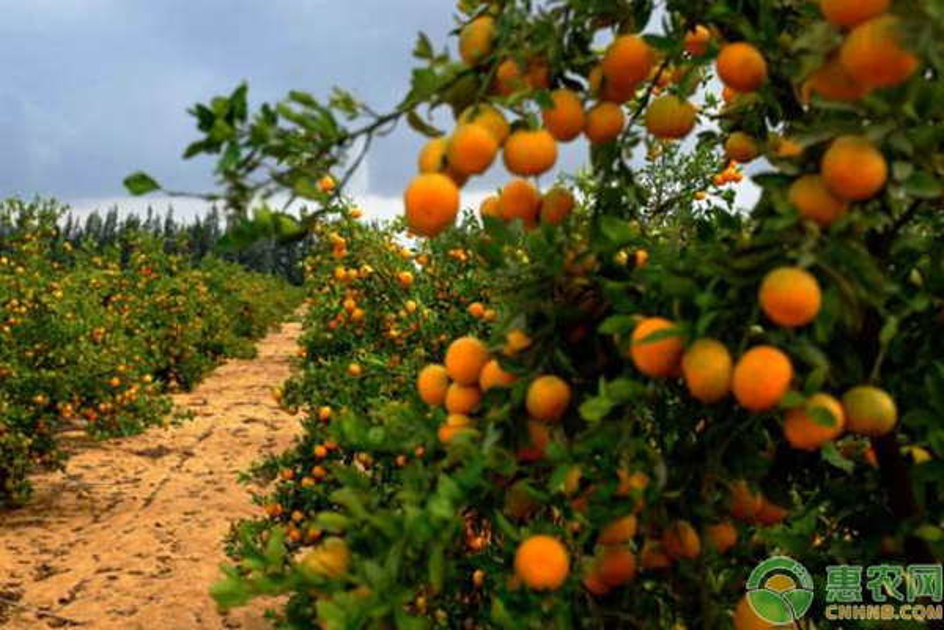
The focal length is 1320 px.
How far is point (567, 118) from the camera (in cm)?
148.3
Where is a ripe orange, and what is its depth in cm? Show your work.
Location: (878, 54)
Edge pixels: (850, 33), (910, 76)
Apparent size = √((910 - 850)² + (76 - 33)²) = 74 px
Actual size ≈ 7.2 cm
Depth = focal length × actual size / apparent size = 1320 × 7.2 / 74 = 128.4 cm
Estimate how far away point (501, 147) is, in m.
1.47
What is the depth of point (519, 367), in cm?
149.8
